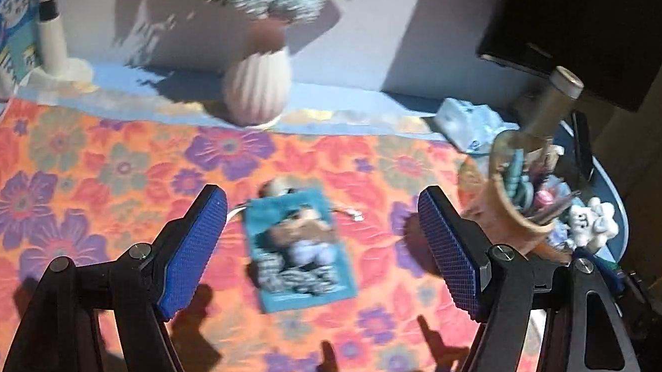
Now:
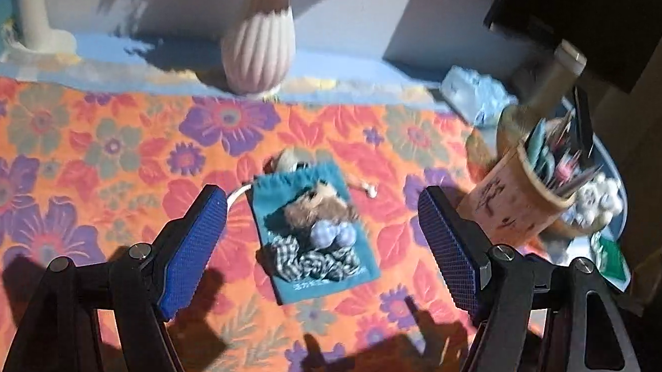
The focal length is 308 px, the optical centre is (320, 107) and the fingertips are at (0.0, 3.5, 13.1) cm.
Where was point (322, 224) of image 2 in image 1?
[302, 244]
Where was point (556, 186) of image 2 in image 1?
[535, 212]
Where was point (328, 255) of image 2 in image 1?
[310, 271]
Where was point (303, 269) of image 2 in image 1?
[286, 283]
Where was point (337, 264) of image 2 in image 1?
[318, 280]
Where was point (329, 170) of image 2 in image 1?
[316, 197]
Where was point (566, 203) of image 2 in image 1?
[544, 229]
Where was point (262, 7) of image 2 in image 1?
[259, 45]
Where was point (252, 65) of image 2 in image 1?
[251, 98]
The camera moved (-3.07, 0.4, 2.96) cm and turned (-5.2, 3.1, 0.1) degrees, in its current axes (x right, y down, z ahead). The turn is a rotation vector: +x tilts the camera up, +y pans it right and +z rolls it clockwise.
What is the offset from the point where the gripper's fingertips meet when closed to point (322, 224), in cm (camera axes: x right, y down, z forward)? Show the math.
Match in image 1: (302, 244)
Lens distortion: small
Corrected for the turn = (302, 244) rotated by (5.2, -3.1, -0.1) degrees = (286, 212)
Shift in x = 286 - 322 = -36 px
Pixels from centre = 286 - 320 = -34 px
Depth = (focal length * move right - pixels from centre * move ahead) / shift = (308 * (-3.07) - (-34) * 2.96) / (-36) = (-945.56 - (-100.64)) / (-36) = -844.92 / (-36) = 23.5 cm
Right of the camera: about 0.2 cm
Down from the camera: about 9.4 cm
Offset = (right, down, depth) - fingertips = (0.2, 9.4, 23.5) - (0.0, 3.5, 13.1) = (0.2, 5.9, 10.4) cm
Between the fingers? no
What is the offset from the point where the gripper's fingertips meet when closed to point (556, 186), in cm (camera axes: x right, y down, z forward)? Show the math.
Match in image 1: (535, 212)
Lens distortion: too large to triangulate
Depth by eye: about 23.2 cm
Right of the camera: about 23.5 cm
Down from the camera: about 7.8 cm
Offset = (right, down, depth) - fingertips = (23.5, 7.8, 23.2) - (0.0, 3.5, 13.1) = (23.5, 4.3, 10.1) cm
Between the fingers? no
